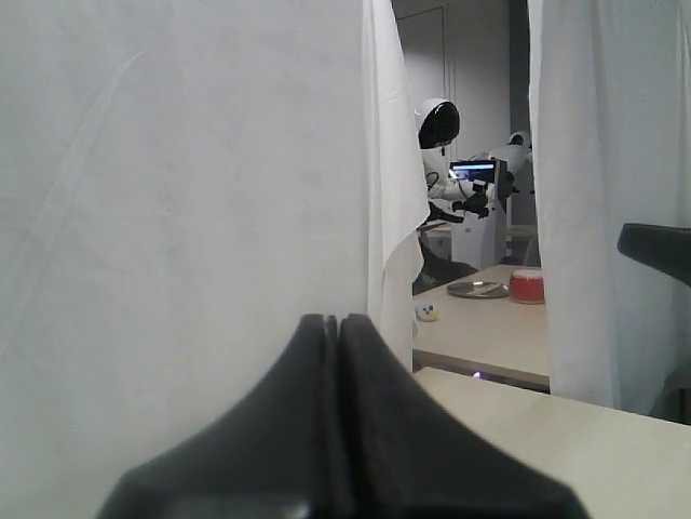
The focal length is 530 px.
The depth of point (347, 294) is 102.4 cm.
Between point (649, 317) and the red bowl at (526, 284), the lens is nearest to point (649, 317).
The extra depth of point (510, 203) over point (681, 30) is 203.6 cm.
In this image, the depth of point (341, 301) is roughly 101.2 cm.
